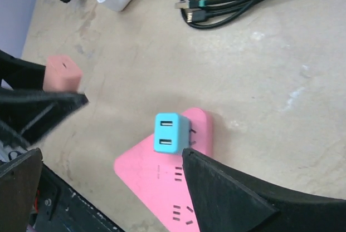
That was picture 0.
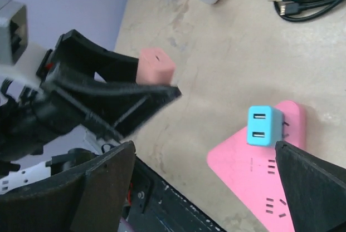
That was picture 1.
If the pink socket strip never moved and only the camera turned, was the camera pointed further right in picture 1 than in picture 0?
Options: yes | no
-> no
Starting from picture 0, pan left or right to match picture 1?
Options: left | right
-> left
